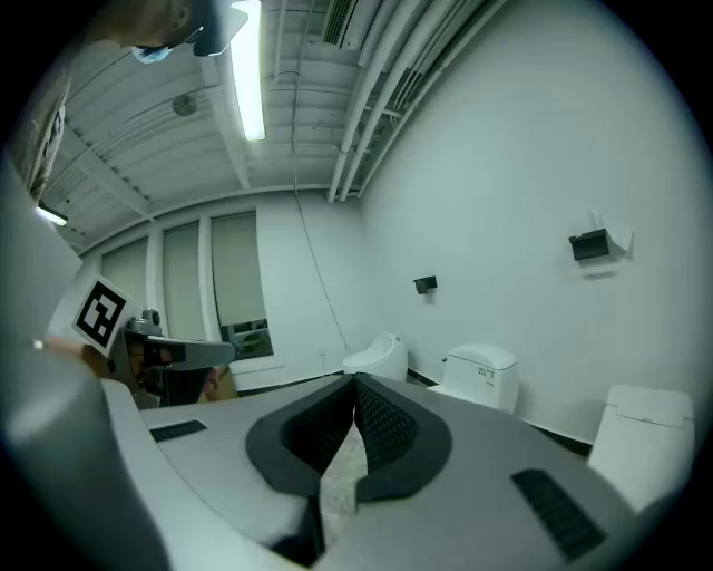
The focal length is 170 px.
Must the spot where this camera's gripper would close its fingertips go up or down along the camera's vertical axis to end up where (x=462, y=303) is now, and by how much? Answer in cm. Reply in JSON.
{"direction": "down", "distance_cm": 7.0}

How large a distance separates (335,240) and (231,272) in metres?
1.579

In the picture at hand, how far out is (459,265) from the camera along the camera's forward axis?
3.562 ft

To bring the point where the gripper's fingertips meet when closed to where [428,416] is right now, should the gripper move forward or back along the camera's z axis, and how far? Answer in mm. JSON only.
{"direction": "back", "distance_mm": 47}

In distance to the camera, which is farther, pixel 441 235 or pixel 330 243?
pixel 330 243

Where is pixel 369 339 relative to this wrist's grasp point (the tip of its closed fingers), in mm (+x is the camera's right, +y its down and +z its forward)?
(194, 688, 2192)

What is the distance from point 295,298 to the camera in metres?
2.131

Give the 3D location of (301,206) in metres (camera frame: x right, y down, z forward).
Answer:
(-0.819, -1.201, 2.314)

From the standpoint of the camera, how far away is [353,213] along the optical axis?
8.249 feet

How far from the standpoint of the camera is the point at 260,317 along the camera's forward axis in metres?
2.088

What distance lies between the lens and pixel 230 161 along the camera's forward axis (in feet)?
4.831

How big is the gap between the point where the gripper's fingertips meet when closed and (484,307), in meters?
1.181

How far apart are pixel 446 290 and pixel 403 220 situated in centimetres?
82.8

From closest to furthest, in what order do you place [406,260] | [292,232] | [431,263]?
[431,263] < [406,260] < [292,232]

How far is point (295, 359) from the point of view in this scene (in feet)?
6.634

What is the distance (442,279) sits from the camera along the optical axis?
1254 millimetres

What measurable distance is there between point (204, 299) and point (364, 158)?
2.959m

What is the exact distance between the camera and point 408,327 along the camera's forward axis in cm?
178.8

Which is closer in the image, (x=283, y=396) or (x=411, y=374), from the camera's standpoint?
(x=283, y=396)

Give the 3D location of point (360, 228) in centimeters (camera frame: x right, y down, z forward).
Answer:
(6.8, -90.9, 250.7)

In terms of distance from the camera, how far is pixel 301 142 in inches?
62.36

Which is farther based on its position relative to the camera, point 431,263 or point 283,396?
point 431,263

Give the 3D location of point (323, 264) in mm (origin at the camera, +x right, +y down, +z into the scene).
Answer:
(-449, -306, 2288)

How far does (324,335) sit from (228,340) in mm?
1365

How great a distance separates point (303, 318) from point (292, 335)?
262mm

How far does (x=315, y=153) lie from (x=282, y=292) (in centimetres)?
187.8

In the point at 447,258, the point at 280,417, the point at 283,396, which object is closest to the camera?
the point at 280,417
